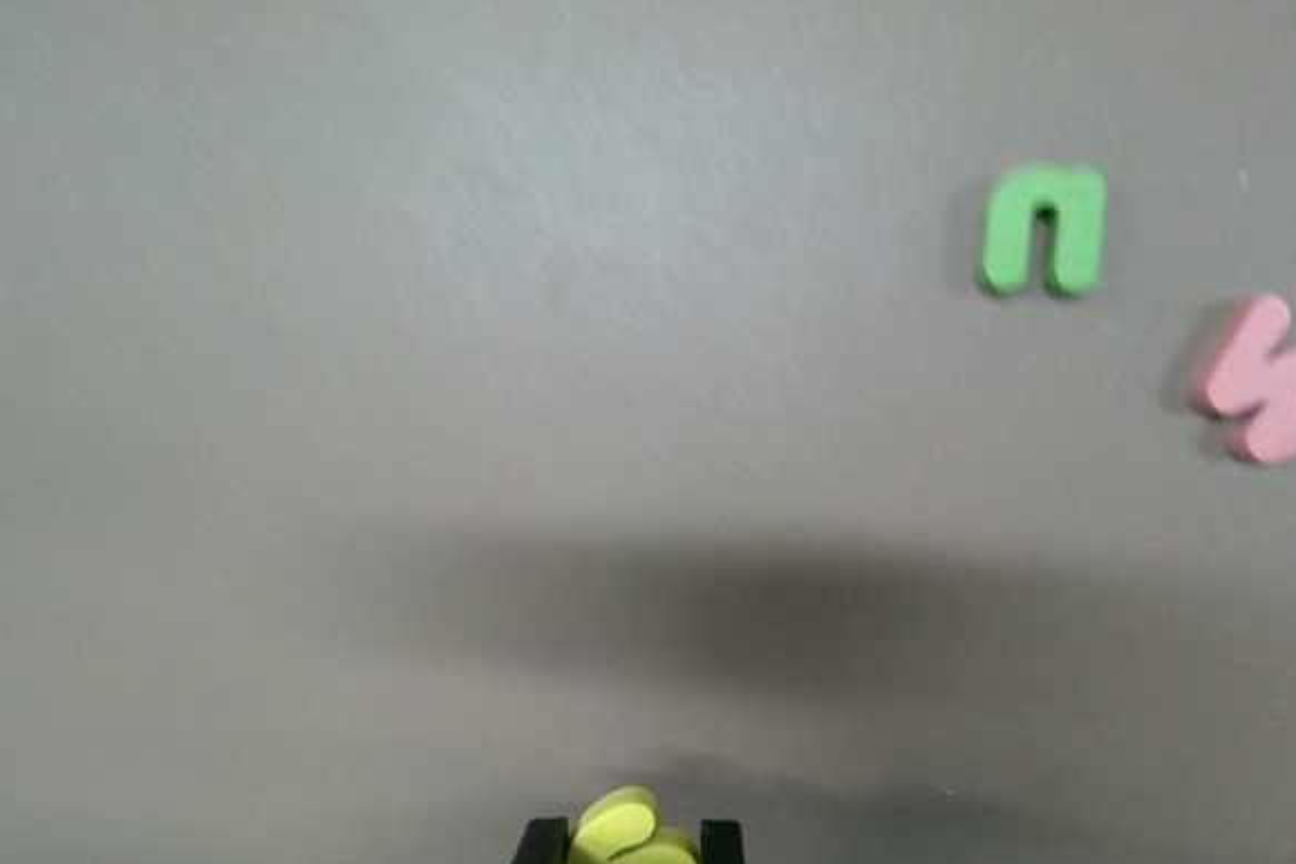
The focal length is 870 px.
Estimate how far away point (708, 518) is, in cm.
19.7
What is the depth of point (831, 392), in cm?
19.1
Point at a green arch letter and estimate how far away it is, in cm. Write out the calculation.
Position in the image: (1059, 195)
Edges: (985, 225), (1101, 232)
Span in the image = √((1101 - 985)² + (232 - 225)²) = 116 px
Actual span ≈ 2.4 cm
Depth = focal length · actual span / span in the image = 870 · 2.4 / 116 = 18.0 cm
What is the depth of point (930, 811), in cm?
20.9
